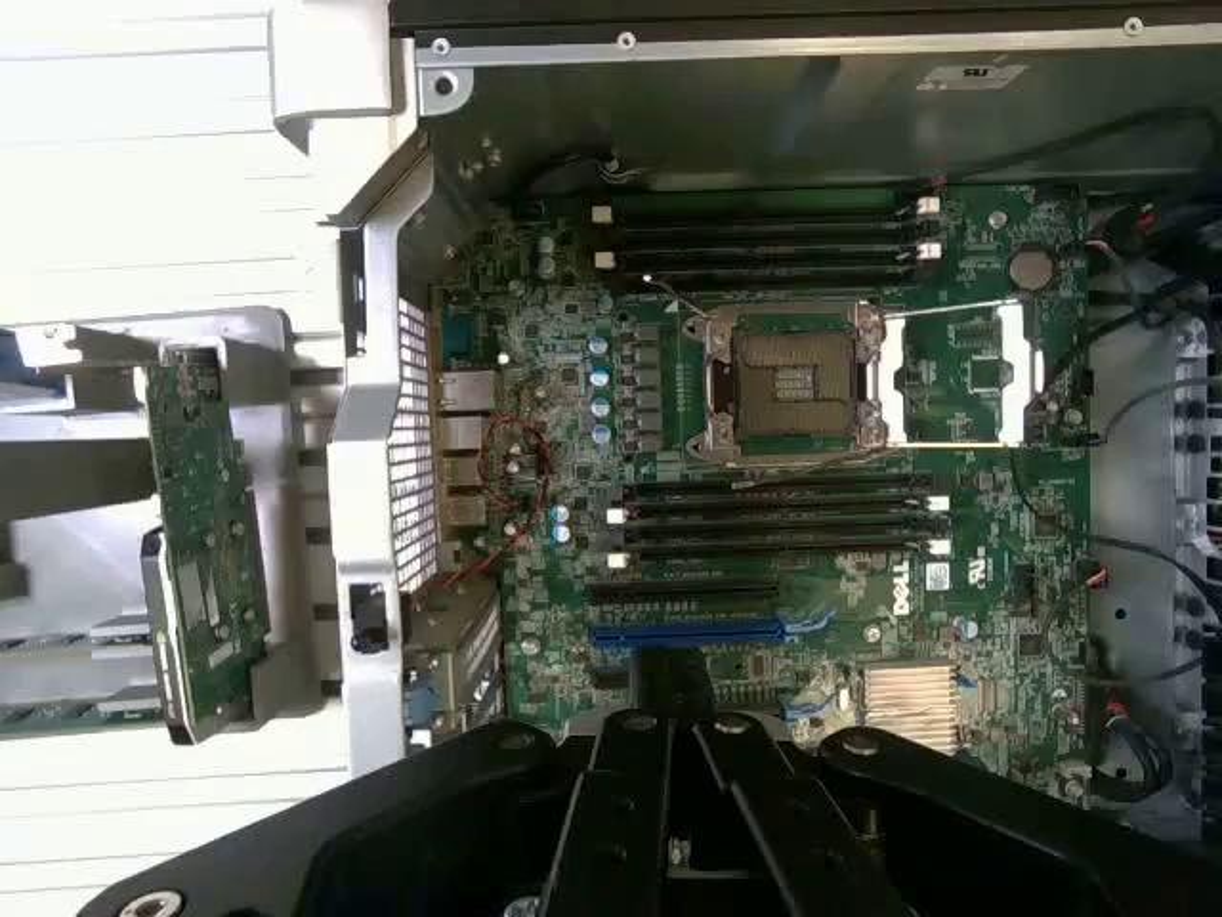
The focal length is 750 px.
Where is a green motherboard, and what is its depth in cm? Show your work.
Pixel: (955, 383)
Edges: (446, 500), (1089, 491)
Size in the image = √((1089 - 446)² + (500 - 491)²) = 643 px
Physical size ≈ 30.6 cm
Depth = focal length × physical size / size in the image = 750 × 30.6 / 643 = 35.7 cm
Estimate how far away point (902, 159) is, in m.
0.32
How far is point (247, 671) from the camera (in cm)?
34.5
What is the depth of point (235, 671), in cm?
33.6
